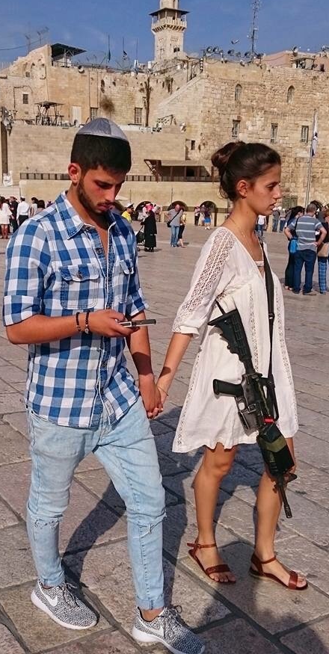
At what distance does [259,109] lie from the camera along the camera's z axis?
43744mm

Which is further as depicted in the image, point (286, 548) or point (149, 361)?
point (286, 548)

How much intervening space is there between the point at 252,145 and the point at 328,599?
6.14ft

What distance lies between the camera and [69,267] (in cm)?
189

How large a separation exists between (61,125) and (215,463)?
39.8 meters

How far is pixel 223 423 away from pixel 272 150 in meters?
1.10

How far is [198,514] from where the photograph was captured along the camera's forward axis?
2.66 metres

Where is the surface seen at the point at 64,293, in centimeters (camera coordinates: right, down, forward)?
(-31, -11, 192)

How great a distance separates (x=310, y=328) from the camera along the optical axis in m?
8.35

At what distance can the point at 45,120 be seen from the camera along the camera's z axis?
134ft

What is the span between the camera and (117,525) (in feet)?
9.91

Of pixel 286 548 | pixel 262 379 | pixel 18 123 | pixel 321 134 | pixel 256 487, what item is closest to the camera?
pixel 262 379

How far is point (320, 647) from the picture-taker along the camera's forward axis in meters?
2.24

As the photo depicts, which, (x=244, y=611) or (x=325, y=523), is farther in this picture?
(x=325, y=523)

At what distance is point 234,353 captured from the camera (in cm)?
239

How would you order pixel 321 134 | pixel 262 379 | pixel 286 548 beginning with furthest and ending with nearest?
pixel 321 134
pixel 286 548
pixel 262 379

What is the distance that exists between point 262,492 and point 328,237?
9.10m

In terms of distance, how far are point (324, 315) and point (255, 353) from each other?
726 centimetres

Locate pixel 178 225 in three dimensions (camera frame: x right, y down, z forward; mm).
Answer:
(442, -3248, 19444)

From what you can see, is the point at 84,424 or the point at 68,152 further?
the point at 68,152

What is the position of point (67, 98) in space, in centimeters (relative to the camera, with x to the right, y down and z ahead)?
(-720, -1702, 4516)

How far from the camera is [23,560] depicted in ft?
8.80

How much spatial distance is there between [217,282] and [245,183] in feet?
1.38
